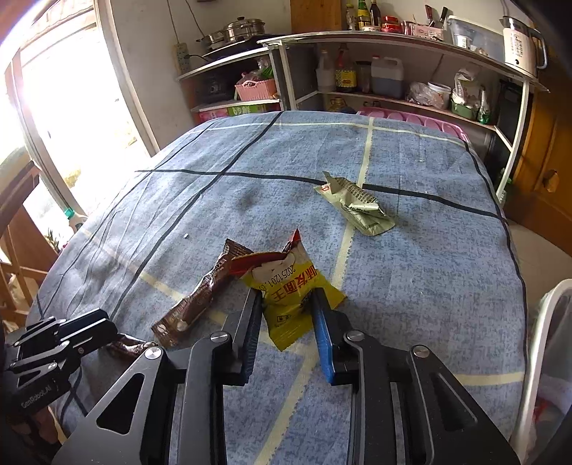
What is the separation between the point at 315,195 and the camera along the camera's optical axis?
0.200 metres

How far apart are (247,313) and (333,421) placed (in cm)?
7.5

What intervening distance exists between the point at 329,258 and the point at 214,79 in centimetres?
138.1

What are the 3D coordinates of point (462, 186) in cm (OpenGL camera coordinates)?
(18.9, 5.8, -17.1)

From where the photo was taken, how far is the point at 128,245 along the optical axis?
0.203 metres

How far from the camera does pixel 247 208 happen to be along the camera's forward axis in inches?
7.95

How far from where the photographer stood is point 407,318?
0.363ft

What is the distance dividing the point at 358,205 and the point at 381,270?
0.193 feet

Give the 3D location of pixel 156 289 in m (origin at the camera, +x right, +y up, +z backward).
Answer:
(-0.109, -0.042, -0.160)

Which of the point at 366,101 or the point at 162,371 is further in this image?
the point at 366,101

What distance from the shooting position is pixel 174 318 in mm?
130

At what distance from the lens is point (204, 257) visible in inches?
6.81

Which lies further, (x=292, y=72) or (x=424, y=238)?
(x=292, y=72)

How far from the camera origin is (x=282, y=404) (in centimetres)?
9.5

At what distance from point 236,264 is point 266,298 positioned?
2.3 cm

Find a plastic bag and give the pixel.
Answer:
(551, 340)

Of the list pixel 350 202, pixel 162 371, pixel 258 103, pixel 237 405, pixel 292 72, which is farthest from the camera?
pixel 258 103

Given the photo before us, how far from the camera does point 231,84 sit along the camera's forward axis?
3.311 feet
